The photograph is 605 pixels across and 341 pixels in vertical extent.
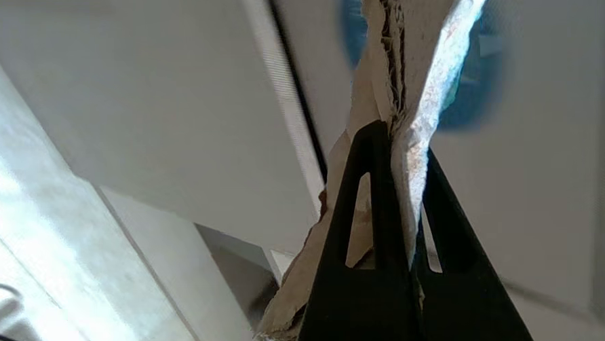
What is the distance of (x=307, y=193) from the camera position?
31.3 centimetres

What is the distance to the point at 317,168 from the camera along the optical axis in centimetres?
30.5

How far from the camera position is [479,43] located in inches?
6.43

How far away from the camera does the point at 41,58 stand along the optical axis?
449 mm
